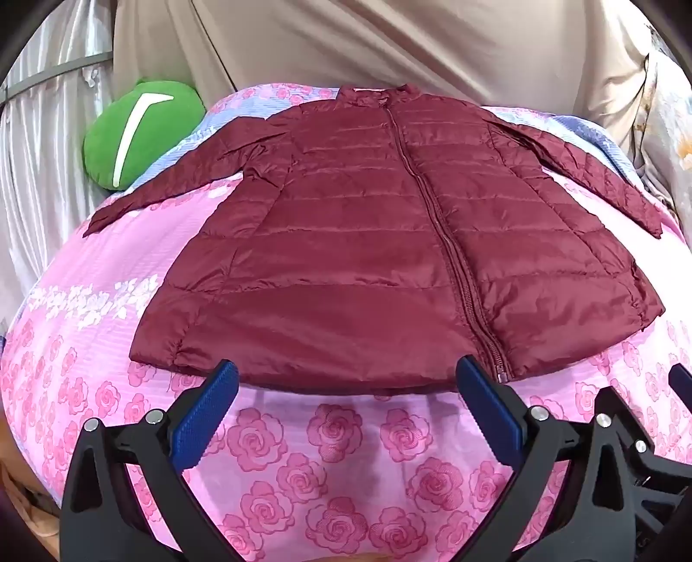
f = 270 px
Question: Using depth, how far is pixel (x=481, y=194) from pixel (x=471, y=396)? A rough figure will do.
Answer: roughly 0.24 m

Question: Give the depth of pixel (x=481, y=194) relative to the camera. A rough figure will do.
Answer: roughly 0.26 m

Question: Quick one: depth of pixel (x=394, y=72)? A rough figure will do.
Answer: roughly 0.49 m

